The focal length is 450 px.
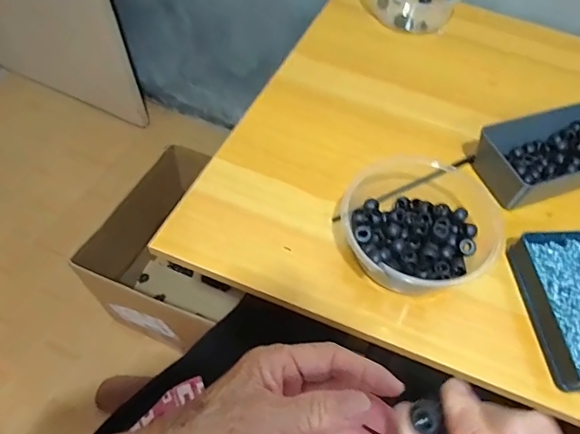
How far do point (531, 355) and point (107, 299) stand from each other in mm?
645

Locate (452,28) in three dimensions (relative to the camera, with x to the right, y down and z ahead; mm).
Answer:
(245, -283, 670)

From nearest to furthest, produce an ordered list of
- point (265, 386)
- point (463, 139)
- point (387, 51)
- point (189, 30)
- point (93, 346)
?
point (265, 386) < point (463, 139) < point (387, 51) < point (93, 346) < point (189, 30)

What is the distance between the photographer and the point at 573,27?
0.719m

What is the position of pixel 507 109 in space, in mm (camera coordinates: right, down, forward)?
(284, -139, 571)

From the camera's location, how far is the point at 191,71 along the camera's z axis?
1138mm

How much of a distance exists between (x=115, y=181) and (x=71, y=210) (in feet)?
0.424

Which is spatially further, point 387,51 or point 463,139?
point 387,51

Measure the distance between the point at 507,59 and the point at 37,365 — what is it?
961 millimetres

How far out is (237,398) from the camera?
9.42 inches

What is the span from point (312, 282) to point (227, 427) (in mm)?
224

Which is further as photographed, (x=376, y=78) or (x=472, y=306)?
(x=376, y=78)

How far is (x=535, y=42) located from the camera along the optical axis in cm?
66.3

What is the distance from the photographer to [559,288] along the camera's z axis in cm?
40.6

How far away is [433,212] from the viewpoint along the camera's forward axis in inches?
17.07

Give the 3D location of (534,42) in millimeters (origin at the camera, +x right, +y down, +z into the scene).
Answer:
(369, -263, 664)

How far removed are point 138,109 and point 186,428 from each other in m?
1.066

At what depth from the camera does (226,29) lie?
98.0cm

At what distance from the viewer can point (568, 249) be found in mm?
431

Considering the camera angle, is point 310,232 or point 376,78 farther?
point 376,78

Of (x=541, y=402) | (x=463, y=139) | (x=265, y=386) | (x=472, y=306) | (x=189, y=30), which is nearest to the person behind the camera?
(x=265, y=386)

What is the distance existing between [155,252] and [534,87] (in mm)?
528

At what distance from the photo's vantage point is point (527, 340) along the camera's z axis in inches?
16.28
